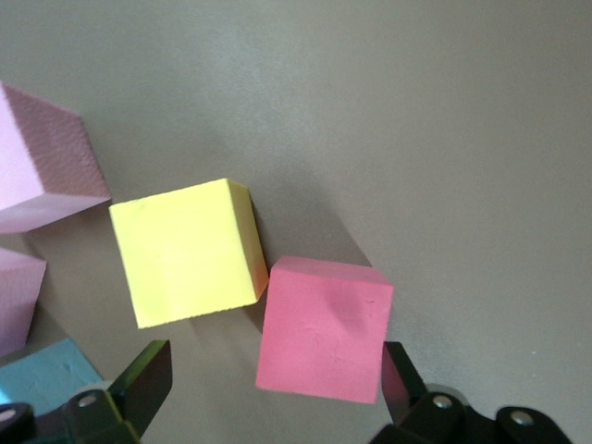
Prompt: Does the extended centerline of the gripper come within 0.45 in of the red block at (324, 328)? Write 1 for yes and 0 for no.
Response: 0

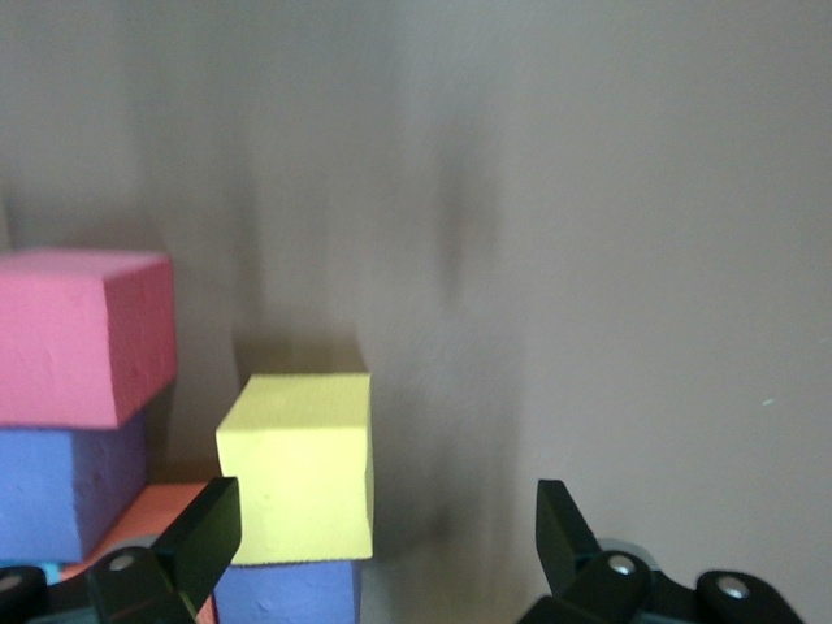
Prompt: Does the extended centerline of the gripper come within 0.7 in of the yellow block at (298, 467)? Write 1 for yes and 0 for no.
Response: 0

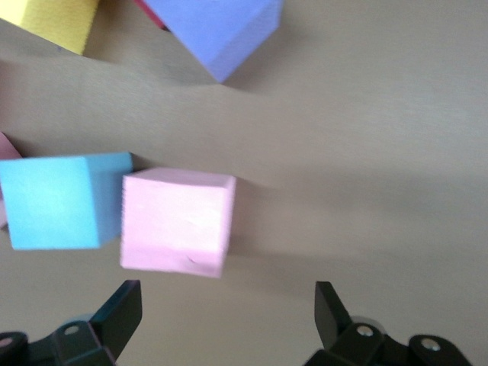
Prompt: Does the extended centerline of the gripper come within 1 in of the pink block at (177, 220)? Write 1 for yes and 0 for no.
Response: 0

